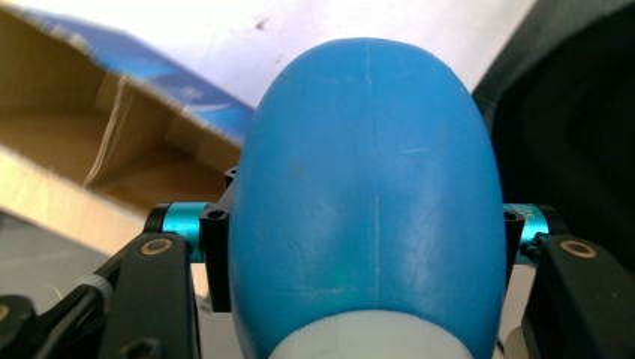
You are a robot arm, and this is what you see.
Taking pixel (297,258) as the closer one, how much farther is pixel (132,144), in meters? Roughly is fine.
Just about 0.24m.

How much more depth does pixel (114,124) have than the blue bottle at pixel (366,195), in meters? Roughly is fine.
0.18m farther.

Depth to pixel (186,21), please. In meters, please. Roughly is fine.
I'd estimate 0.37m.

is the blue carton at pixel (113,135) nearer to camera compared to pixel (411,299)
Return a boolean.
false

